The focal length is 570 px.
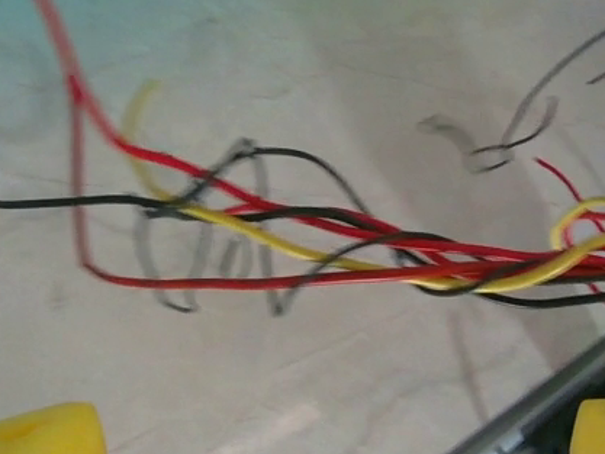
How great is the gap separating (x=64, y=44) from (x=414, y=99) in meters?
0.211

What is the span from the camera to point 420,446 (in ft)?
1.110

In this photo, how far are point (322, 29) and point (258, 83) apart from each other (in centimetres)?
6.0

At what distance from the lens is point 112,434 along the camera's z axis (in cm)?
25.2

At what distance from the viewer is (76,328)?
0.250 m

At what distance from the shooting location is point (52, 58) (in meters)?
0.258

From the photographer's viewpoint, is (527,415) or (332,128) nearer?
(332,128)

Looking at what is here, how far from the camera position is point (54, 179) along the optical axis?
25.2 centimetres

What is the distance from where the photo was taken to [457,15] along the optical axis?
40.2 cm

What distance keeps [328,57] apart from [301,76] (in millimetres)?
25

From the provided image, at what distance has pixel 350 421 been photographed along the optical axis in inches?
12.41

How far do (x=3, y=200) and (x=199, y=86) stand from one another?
0.107 metres

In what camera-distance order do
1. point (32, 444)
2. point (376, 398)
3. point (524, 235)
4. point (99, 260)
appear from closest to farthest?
point (32, 444) → point (99, 260) → point (376, 398) → point (524, 235)

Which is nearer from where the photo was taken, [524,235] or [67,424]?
[67,424]

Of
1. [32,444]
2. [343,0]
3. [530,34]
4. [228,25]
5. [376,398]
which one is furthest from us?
[530,34]

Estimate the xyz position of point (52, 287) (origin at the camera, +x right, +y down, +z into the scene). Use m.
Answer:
(-0.105, 0.026, 0.247)

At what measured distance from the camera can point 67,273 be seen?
9.88 inches

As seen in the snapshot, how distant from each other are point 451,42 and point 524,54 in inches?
3.20

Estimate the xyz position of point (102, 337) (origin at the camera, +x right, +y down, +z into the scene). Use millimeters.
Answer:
(-87, 48, 255)

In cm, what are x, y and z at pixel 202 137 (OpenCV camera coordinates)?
(-5.0, -4.6, 29.0)

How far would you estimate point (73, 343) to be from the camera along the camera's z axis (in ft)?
0.816

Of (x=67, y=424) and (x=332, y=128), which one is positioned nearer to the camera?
(x=67, y=424)

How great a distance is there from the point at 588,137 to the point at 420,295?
0.787 ft
